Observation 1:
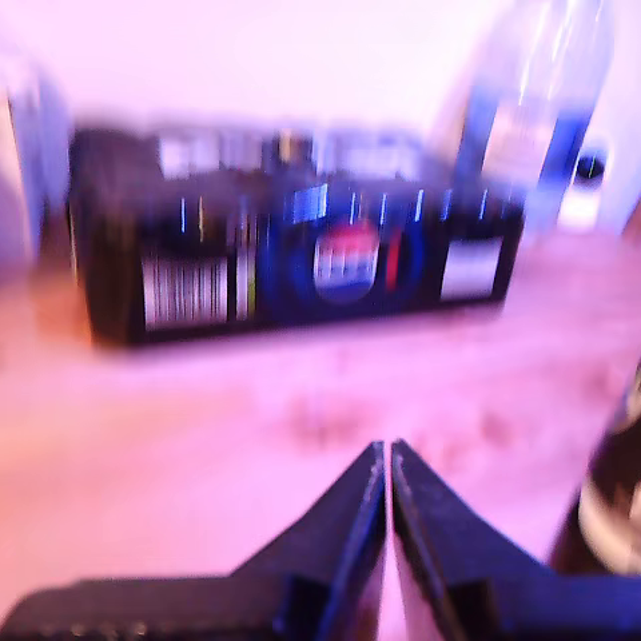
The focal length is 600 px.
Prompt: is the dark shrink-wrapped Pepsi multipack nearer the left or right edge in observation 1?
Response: left

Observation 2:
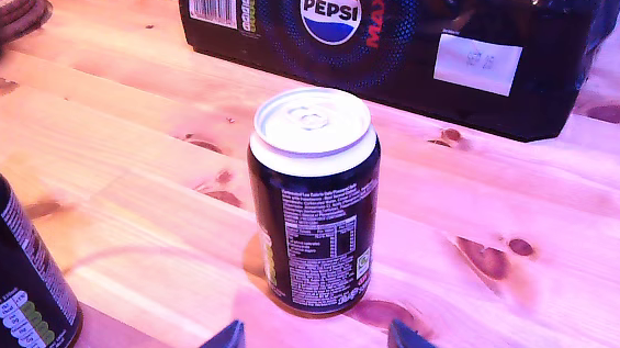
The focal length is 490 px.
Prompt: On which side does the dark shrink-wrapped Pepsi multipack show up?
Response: right

